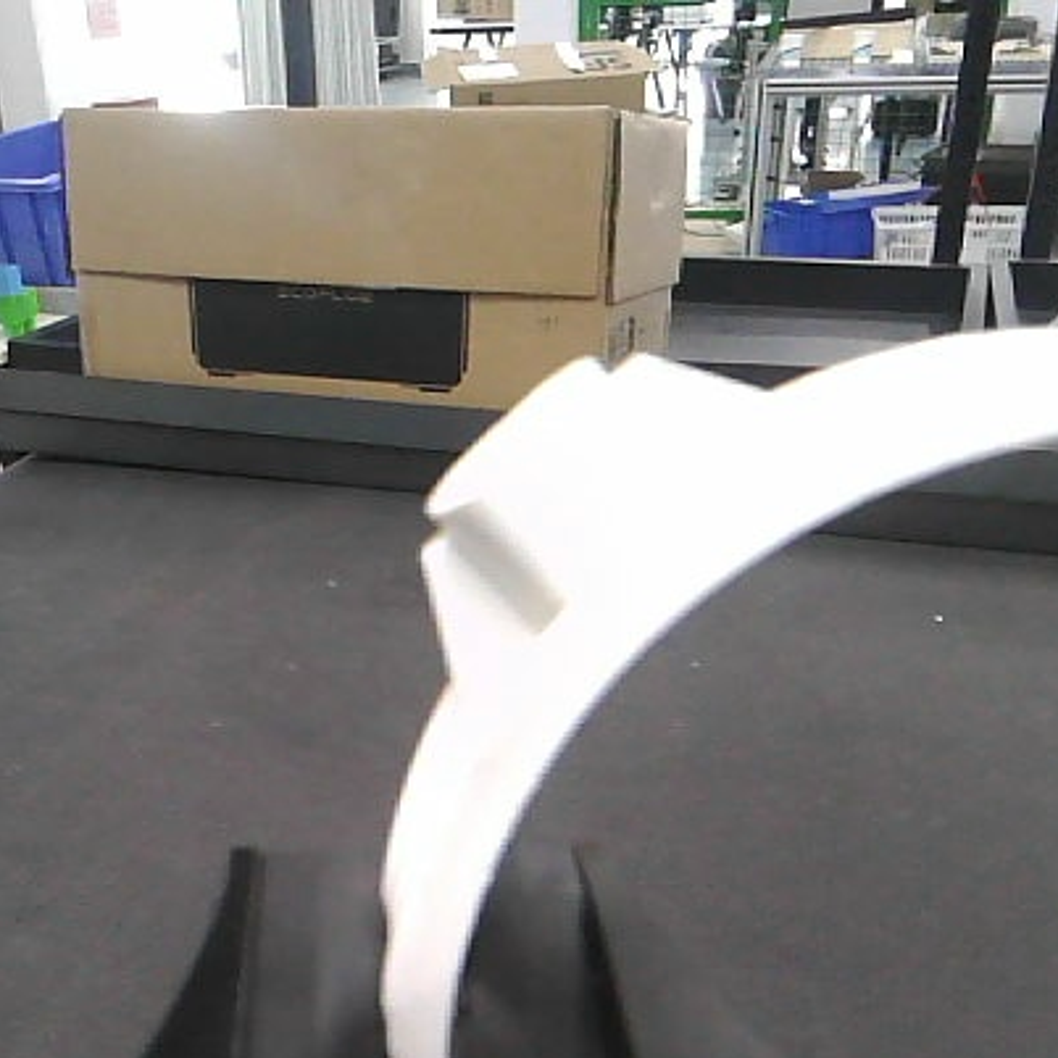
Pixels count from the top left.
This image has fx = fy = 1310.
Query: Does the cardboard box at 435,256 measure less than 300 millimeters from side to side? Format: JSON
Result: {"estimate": true}
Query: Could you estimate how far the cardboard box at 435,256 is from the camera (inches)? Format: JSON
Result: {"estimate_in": 40.0}
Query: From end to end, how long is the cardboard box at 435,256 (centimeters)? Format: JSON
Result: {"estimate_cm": 51.6}
